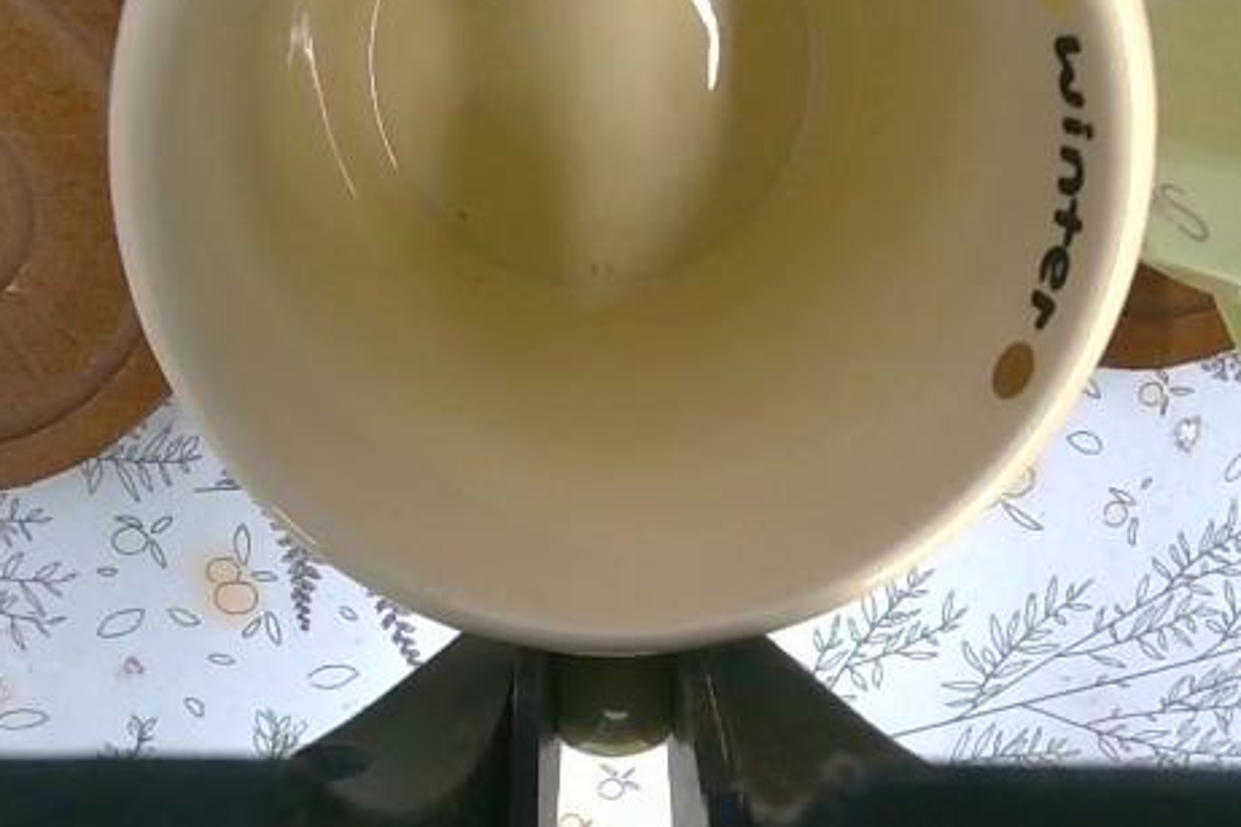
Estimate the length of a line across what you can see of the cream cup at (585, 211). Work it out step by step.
Actual span: about 8.0 cm
Edge pixels: (114, 211), (1145, 211)
Span in pixels = 1145 - 114 = 1031 px
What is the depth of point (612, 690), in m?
0.115
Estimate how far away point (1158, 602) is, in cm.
24.5
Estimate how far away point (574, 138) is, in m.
0.132
